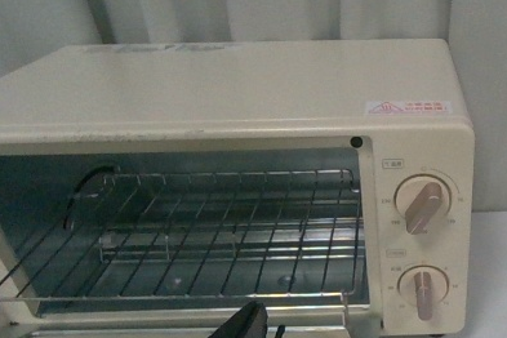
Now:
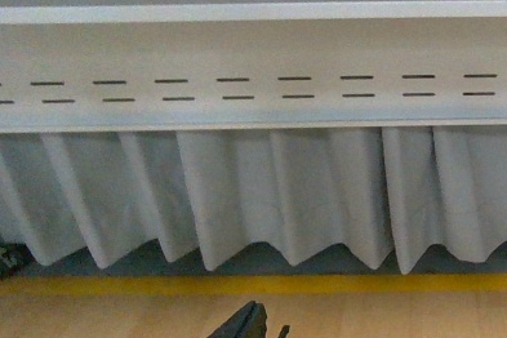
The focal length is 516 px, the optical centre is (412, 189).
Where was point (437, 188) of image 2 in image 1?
hidden
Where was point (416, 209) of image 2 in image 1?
hidden
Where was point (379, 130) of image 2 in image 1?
hidden
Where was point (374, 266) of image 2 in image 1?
hidden
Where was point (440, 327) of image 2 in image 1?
hidden
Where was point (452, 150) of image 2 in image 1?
hidden
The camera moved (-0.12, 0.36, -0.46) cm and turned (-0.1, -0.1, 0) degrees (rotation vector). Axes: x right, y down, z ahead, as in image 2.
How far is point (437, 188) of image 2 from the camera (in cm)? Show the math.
Same point in image 1: hidden, so can't triangulate
Estimated depth ≈ 91.1 cm
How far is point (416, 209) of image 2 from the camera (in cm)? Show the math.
Same point in image 1: hidden, so can't triangulate
Estimated depth ≈ 89.3 cm
